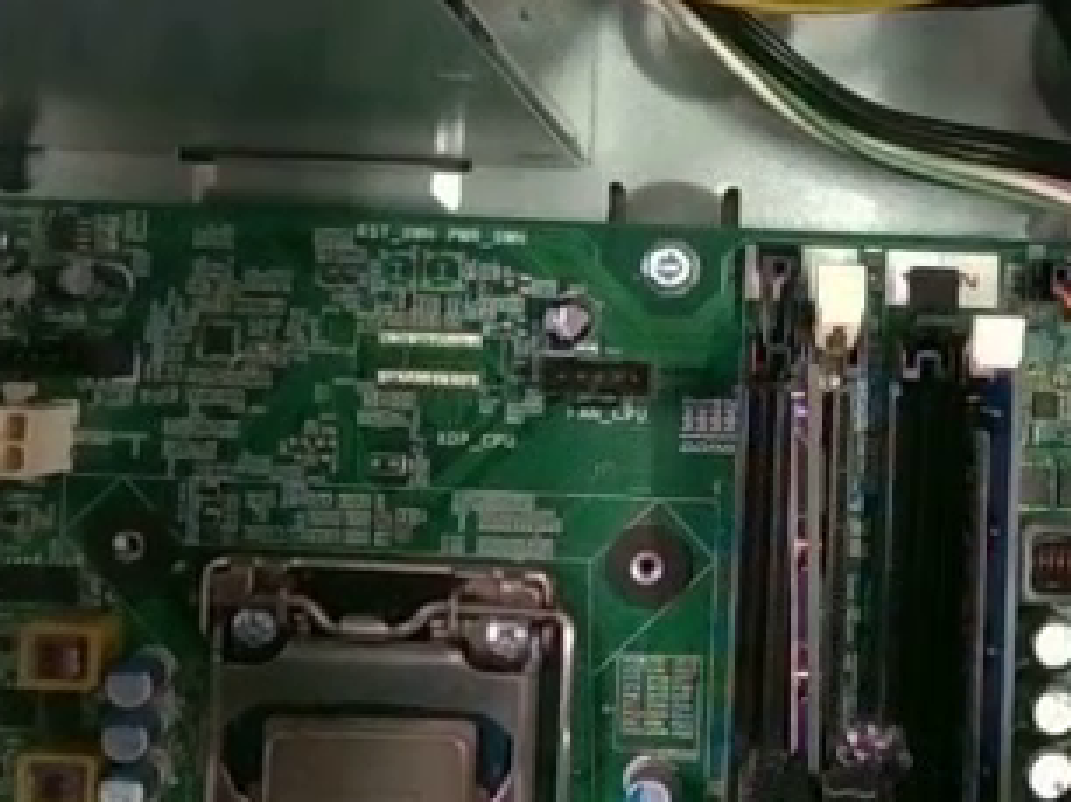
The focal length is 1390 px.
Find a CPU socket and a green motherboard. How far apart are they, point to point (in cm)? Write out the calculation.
CPU socket: at (390, 705), depth ≈ 19.5 cm
Green motherboard: at (155, 611), depth ≈ 20.0 cm
Difference in the image plane ≈ 3.7 cm
Depth difference = 20.0 - 19.5 = 0.5 cm
Straight-line distance = √(difference in the image plane² + depth difference²) = √(3.7² + 0.5²) = 3.7 cm
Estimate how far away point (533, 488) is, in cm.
20.2
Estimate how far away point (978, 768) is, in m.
0.185
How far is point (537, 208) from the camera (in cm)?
21.0
